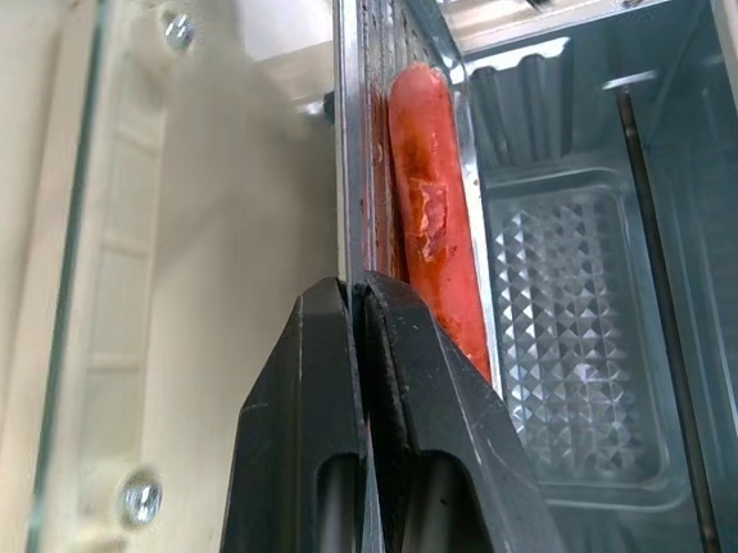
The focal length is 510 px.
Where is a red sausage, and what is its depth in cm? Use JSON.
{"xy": [422, 125], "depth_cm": 12.5}
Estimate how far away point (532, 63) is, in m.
0.257
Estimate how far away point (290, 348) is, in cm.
7.1
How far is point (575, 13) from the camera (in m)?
0.231
